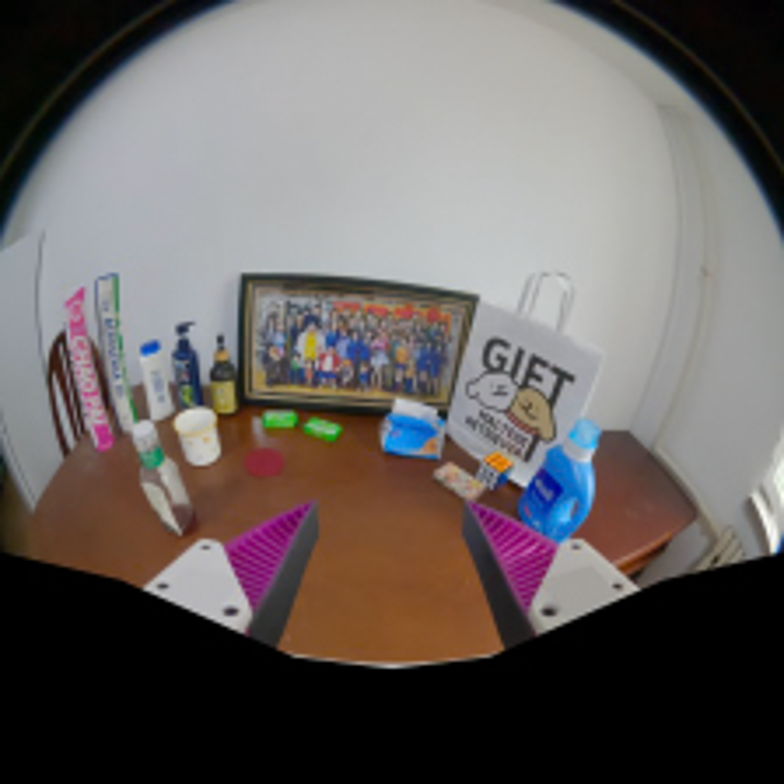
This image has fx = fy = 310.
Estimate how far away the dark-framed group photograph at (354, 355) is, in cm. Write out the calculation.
True span ≈ 32.0 cm
Opposite edges: (351, 406), (359, 280)
Span in the image = √((359 - 351)² + (406 - 280)²) = 126 px
Distance from the camera = focal length × true span / span in the image = 310 × 32.0 / 126 = 78.7 cm
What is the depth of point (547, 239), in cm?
73.7
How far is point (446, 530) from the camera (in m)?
0.498
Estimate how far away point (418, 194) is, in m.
0.655
